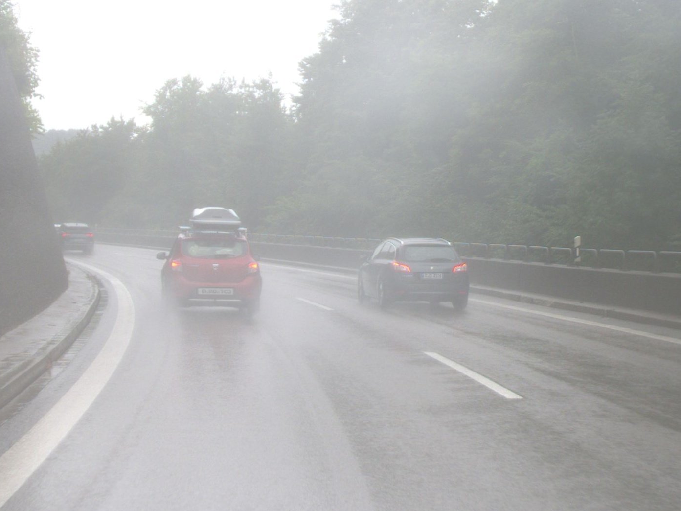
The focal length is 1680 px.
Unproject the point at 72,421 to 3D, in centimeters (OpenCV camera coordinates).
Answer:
(-215, 133, 1344)

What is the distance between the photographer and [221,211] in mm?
28909

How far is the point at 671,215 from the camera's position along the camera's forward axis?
50666 millimetres

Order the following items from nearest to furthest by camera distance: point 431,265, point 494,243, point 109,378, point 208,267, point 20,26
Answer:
point 109,378 → point 208,267 → point 431,265 → point 20,26 → point 494,243

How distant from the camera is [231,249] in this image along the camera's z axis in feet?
94.2

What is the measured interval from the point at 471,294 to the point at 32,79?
825 inches

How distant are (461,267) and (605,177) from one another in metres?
19.7

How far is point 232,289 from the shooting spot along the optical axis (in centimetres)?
2868

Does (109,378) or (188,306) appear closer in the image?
(109,378)

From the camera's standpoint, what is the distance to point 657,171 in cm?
5067

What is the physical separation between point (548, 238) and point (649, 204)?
8956mm

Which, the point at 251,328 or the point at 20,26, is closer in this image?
the point at 251,328

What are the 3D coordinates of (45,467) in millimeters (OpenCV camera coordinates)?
(-1930, 1372, 10936)

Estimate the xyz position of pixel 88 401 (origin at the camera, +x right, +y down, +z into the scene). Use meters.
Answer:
(-2.21, 1.28, 14.74)

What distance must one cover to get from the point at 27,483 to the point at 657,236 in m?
41.9

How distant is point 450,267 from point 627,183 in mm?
21162

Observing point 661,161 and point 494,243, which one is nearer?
point 661,161

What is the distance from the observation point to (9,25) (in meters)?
36.8

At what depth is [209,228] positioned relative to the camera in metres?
29.5

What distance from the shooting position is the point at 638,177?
164ft

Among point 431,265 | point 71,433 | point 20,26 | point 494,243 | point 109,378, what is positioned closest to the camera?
point 71,433

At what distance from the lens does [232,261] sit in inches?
1132

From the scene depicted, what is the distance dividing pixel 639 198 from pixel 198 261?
946 inches
